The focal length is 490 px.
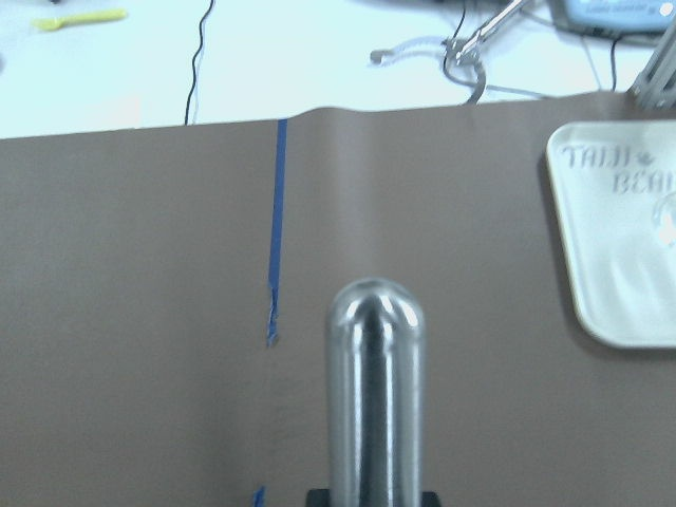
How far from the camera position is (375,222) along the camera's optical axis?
462 millimetres

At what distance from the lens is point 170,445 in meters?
0.378

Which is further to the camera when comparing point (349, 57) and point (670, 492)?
point (349, 57)

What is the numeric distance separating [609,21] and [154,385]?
74.7cm

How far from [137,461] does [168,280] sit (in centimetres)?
15.4

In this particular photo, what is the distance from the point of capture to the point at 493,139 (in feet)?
1.637

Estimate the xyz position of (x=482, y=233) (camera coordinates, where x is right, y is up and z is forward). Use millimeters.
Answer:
(131, 20, 448)

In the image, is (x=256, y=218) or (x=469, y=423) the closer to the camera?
(x=469, y=423)

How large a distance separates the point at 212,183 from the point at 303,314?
174mm

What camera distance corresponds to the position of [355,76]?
70.9 cm

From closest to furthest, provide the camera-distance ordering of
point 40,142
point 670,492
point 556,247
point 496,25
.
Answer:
point 670,492 → point 556,247 → point 40,142 → point 496,25

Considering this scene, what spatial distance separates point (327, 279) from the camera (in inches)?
17.21

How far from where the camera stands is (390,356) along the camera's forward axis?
103mm

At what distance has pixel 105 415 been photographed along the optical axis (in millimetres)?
393

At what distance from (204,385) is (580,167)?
39.8cm

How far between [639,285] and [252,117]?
1.684 ft

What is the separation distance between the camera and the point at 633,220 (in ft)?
1.451

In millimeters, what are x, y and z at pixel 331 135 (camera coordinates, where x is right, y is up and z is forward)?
(-8, 125, 511)

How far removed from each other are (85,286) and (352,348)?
0.421m

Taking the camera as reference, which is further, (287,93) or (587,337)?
(287,93)

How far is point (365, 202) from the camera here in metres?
0.473

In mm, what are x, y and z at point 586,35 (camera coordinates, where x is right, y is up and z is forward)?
(360, 321, 709)

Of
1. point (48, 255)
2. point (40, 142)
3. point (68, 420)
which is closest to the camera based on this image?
point (68, 420)
